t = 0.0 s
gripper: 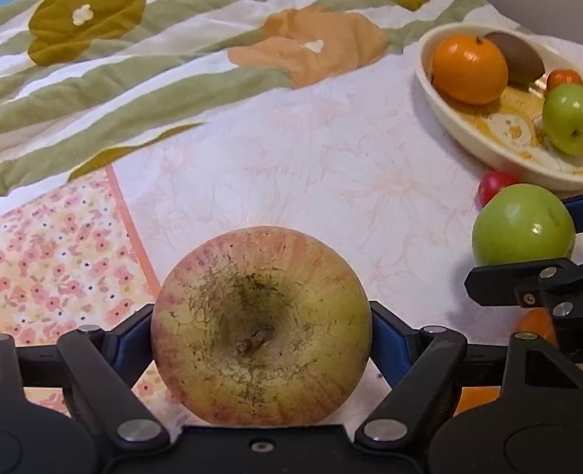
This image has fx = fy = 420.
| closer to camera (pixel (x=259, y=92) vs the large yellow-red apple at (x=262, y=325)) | The large yellow-red apple at (x=262, y=325) |
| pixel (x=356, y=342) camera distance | 0.122 meters |
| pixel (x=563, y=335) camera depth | 0.111 meters |
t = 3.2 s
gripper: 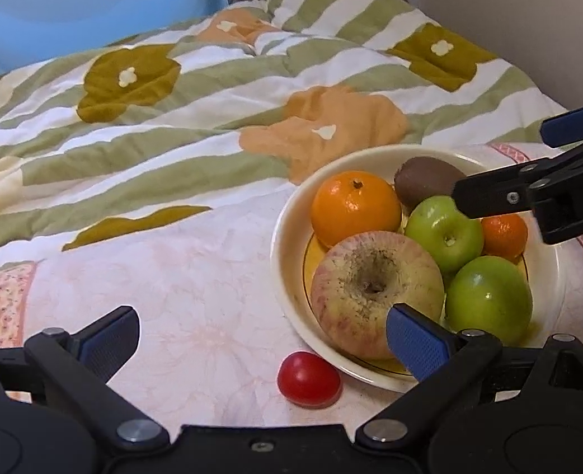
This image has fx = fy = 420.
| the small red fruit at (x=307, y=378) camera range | 0.225 meters |
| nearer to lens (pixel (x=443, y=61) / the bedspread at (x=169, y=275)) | The bedspread at (x=169, y=275) |
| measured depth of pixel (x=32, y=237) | 0.641 meters |
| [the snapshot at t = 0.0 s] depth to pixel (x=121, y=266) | 0.226 meters |
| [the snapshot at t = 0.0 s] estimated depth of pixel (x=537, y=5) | 0.803 meters |
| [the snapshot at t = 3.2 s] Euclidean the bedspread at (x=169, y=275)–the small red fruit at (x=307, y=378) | 0.140 meters |
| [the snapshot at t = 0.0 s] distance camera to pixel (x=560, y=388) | 0.073 meters |
